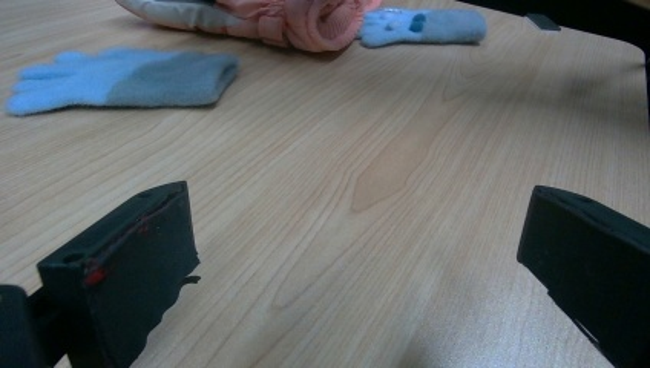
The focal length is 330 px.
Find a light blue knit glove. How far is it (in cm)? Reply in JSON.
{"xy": [393, 25], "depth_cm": 31.0}
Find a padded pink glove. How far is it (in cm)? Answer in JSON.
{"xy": [311, 25], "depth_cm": 24.4}
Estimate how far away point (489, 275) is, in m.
0.140
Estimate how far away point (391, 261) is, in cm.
14.2
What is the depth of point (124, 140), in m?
0.187
